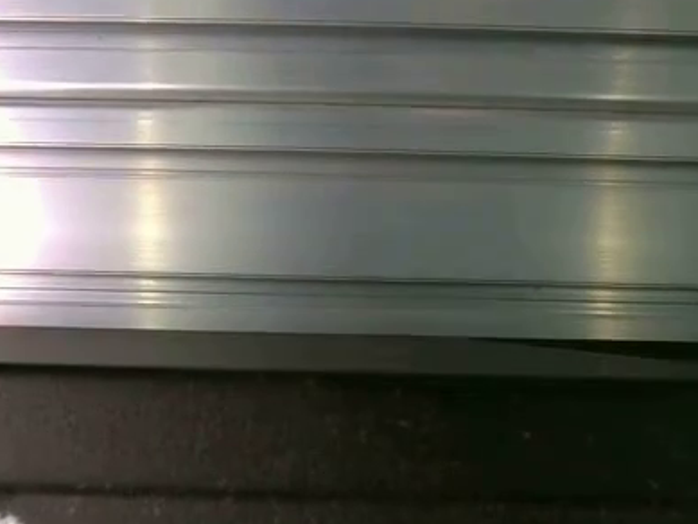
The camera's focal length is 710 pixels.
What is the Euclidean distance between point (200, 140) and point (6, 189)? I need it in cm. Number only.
6.5
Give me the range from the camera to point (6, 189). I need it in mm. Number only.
227
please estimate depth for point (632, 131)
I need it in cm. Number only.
23.0
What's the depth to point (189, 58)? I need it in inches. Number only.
8.9
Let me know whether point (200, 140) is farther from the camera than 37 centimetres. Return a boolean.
false
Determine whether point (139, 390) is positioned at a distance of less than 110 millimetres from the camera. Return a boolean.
true
